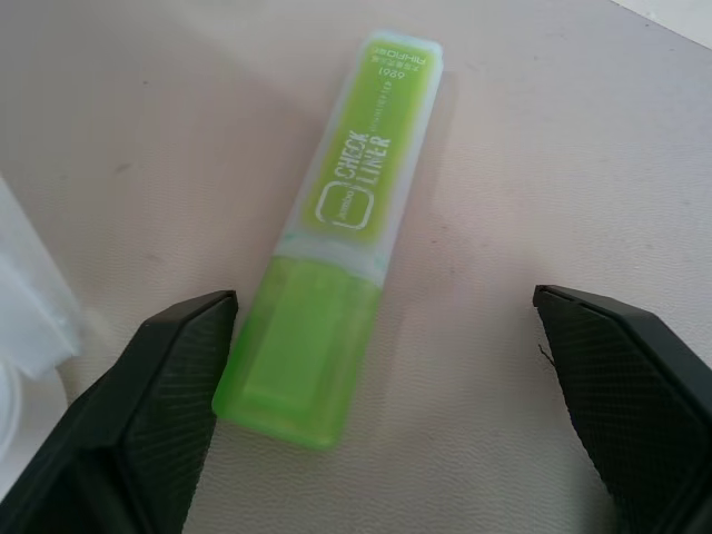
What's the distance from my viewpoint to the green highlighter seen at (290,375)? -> 81 mm
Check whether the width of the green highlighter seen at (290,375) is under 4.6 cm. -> yes
